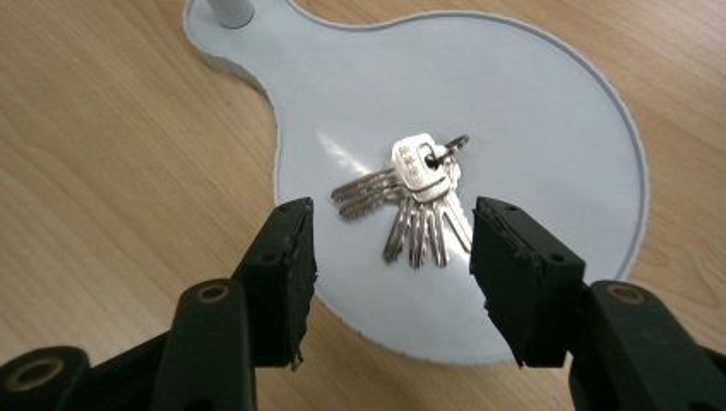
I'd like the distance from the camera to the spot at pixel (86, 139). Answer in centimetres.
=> 20.6 centimetres
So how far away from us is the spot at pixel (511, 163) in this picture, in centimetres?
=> 17.5 centimetres
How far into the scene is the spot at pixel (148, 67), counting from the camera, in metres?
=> 0.212 metres
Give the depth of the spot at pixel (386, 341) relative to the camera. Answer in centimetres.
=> 15.7 centimetres
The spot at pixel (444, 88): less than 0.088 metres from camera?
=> no
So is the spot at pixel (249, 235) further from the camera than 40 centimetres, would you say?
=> no
